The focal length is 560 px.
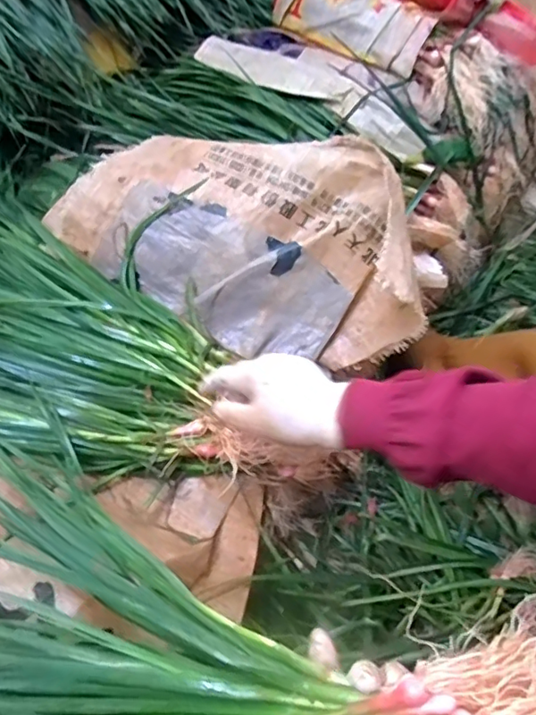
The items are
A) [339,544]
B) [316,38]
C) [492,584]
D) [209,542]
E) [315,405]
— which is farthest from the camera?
[316,38]

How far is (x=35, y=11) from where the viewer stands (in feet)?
2.51

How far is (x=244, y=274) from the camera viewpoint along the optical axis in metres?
0.65

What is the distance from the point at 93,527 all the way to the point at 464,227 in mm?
680

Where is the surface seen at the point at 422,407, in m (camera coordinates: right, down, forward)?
(0.112, 0.036, 0.400)

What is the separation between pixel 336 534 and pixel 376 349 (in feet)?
0.83

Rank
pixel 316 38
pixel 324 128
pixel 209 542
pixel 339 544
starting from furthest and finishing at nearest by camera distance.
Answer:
pixel 316 38, pixel 324 128, pixel 339 544, pixel 209 542

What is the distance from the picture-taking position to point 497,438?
37.5cm

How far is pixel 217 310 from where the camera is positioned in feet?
2.18

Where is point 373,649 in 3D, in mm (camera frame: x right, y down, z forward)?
(112, 308, 588)

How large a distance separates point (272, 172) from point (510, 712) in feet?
1.85

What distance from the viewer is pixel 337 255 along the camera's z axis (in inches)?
25.53

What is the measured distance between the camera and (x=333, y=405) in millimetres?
452

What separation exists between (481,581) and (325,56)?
0.87m

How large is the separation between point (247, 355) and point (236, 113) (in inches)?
18.06

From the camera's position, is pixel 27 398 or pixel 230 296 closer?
pixel 27 398

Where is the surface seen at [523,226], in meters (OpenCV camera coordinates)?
(0.500, -0.256, 1.088)

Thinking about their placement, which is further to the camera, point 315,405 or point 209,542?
point 209,542

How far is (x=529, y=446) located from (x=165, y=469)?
360mm

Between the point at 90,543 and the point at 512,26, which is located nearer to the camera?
the point at 90,543

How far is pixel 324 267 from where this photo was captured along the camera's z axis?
0.65 m

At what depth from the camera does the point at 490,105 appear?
0.87 meters

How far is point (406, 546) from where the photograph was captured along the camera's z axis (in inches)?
26.93
